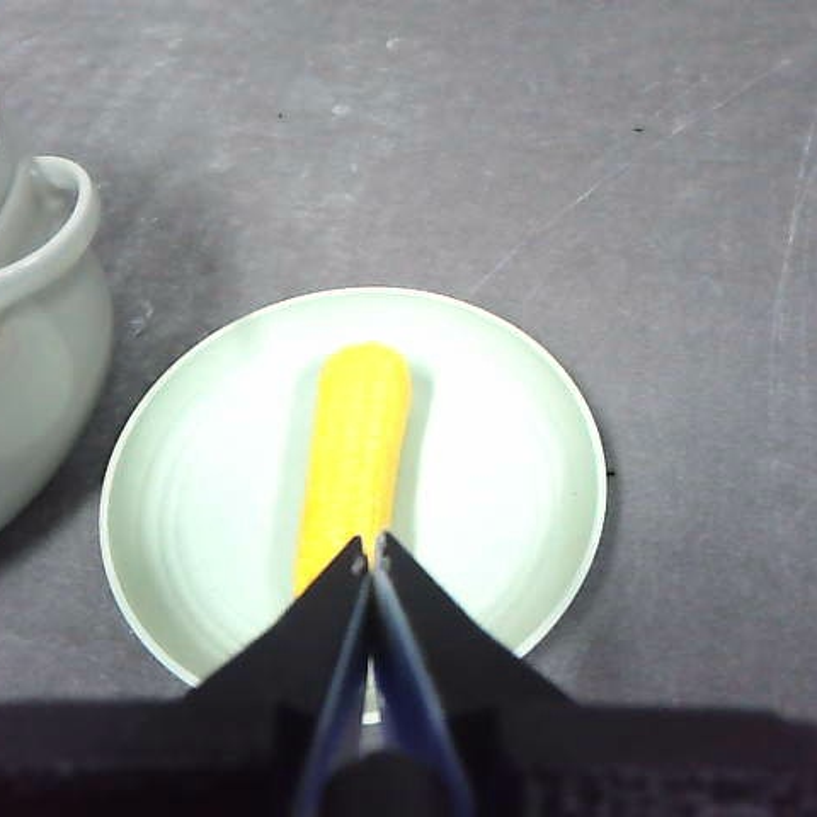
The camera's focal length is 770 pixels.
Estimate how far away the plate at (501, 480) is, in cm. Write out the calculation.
Actual span ≈ 20.0 cm
Edge pixels: (101, 501), (603, 456)
Span in pixels = √((603 − 101)² + (501 − 456)²) = 504 px
Distance = focal length × actual span ÷ span in pixels = 770 × 20.0 ÷ 504 = 30.6 cm
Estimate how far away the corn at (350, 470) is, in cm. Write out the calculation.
Actual span ≈ 3.5 cm
Edge pixels: (308, 465), (396, 476)
Span in pixels = √((396 − 308)² + (476 − 465)²) = 89 px
Distance = focal length × actual span ÷ span in pixels = 770 × 3.5 ÷ 89 = 30.3 cm
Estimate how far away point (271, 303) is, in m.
0.41
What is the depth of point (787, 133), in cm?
44.7
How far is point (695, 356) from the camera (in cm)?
35.7
